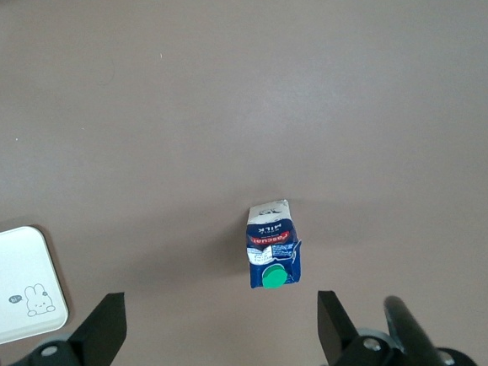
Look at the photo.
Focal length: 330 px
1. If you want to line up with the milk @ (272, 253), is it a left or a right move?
Right for the milk @ (272, 253).
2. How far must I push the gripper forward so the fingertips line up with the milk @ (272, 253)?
The milk @ (272, 253): 0.261 m.
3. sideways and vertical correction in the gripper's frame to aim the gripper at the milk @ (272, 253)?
Go 0.053 m to the right and 0.070 m down.
